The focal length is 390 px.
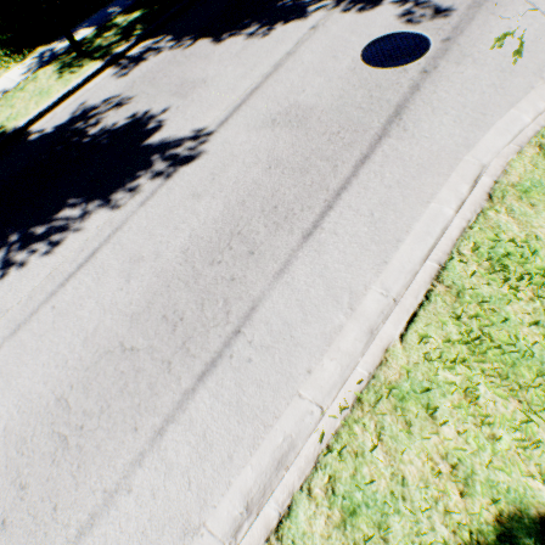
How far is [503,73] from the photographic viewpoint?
5389 mm

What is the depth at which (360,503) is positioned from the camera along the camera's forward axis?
3076 mm

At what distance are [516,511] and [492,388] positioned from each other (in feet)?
2.81

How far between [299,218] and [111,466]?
11.1 ft

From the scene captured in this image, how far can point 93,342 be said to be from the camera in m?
4.78

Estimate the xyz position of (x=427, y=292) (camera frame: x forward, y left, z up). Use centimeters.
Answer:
(385, -154, -19)

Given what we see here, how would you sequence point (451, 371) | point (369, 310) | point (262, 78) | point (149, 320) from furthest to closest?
1. point (262, 78)
2. point (149, 320)
3. point (369, 310)
4. point (451, 371)

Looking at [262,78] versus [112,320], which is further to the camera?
[262,78]

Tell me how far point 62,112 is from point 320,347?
8028mm

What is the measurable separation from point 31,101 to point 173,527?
31.3ft

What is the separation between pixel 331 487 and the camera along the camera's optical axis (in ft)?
10.5

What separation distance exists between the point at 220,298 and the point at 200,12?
8520mm

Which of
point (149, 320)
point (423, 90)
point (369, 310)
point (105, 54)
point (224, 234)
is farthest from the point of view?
point (105, 54)

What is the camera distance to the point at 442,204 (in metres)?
4.51

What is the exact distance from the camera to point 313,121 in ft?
19.6

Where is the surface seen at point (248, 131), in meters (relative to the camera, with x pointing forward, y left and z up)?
(6.27, 0.38, 2.29)

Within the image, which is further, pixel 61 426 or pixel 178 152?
pixel 178 152

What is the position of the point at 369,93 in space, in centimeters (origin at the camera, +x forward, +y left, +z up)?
(597, -152, 282)

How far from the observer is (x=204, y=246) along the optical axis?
515 centimetres

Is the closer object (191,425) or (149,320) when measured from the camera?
(191,425)

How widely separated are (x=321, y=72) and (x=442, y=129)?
2.60 meters

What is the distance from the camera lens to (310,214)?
4.96 meters

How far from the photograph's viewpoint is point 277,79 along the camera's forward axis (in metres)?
6.89
